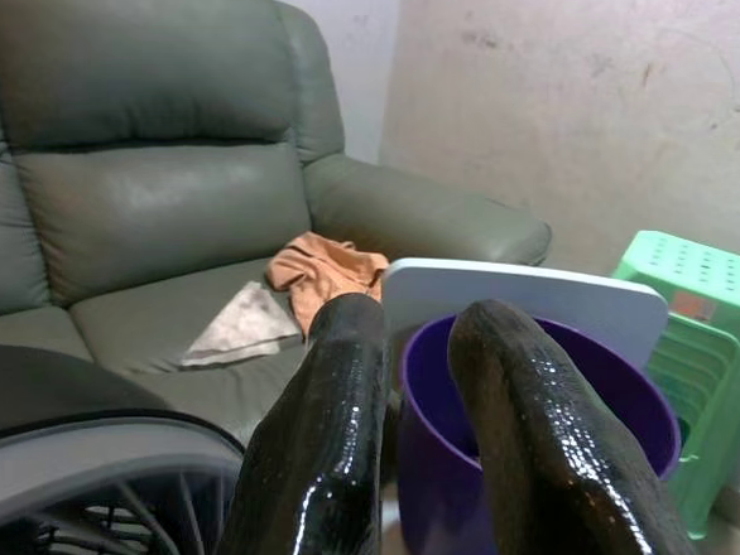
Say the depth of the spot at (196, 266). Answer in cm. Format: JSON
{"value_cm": 98.3}
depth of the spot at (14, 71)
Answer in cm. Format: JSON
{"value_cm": 83.7}
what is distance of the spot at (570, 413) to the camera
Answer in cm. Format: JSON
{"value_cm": 6.3}
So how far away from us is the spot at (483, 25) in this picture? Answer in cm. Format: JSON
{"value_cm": 133.7}
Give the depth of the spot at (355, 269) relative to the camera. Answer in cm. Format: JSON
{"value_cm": 97.1}
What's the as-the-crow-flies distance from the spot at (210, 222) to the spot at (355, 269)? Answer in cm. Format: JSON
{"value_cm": 29.1}
